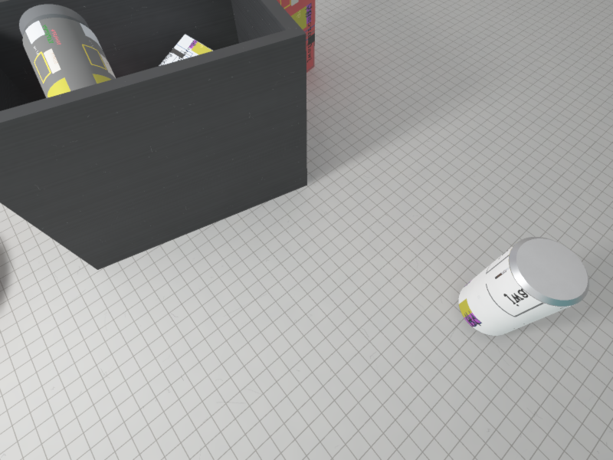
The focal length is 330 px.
I'm checking: the can at pixel (523, 287) further than 12 cm from the camera?
Answer: Yep
Quick one: how much further out is the spot at pixel (296, 107) than the spot at pixel (66, 118), in cm?
Answer: Approx. 9.9 cm
depth of the spot at pixel (40, 95)
(in cm)
Answer: Approx. 39.9 cm
Would you say the spot at pixel (178, 36) lies more than 22 cm from where the camera is?
Answer: Yep
The spot at pixel (493, 251) vs the spot at pixel (7, 199): how much deeper into the scene is the first, in cm?
Answer: Approx. 14.1 cm
Please determine how far apart the spot at pixel (296, 107) and the can at pixel (523, 287) are. (in cm)
Answer: Approx. 27.8 cm
